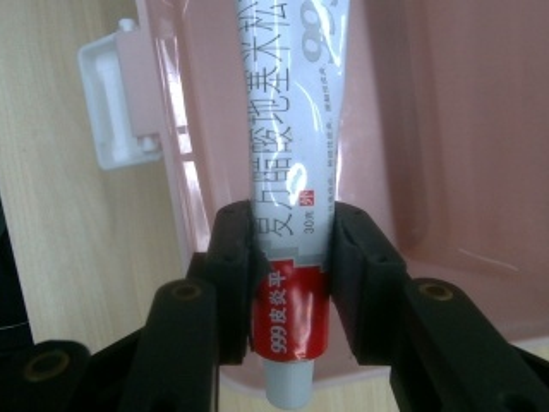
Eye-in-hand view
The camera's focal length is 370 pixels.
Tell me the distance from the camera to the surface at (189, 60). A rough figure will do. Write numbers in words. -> twenty-three centimetres
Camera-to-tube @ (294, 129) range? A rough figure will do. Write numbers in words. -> eight centimetres
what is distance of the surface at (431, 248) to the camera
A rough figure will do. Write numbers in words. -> twenty-five centimetres
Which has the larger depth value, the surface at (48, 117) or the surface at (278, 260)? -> the surface at (48, 117)
